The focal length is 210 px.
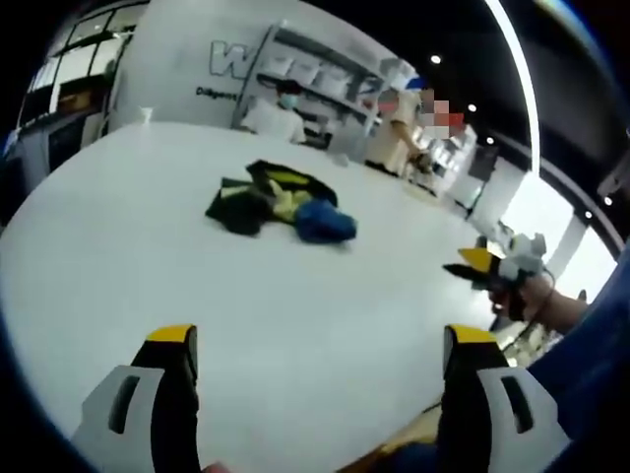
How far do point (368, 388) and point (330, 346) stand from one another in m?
0.06

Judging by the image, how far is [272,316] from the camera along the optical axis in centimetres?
20.3

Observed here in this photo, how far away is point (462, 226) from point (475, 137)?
15.923ft

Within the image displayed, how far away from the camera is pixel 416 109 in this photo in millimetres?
1329

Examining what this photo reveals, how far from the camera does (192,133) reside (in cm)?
66.4

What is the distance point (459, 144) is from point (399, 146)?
353.9 cm

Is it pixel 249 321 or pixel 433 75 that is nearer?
pixel 249 321

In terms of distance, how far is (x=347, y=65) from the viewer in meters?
2.07

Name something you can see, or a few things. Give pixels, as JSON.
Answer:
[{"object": "white table", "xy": [118, 246]}]

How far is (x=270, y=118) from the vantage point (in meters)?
1.53

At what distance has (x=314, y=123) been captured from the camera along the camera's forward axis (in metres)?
2.60

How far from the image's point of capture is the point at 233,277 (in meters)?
0.23

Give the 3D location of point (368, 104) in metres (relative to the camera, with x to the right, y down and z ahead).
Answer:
(0.715, -1.929, 2.573)

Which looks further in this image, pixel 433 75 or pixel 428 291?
pixel 433 75

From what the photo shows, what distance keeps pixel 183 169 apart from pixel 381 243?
0.48 metres

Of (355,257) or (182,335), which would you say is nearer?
(182,335)

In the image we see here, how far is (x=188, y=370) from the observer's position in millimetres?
66

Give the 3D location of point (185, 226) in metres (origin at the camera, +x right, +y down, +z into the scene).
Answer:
(-0.192, -0.015, 0.256)
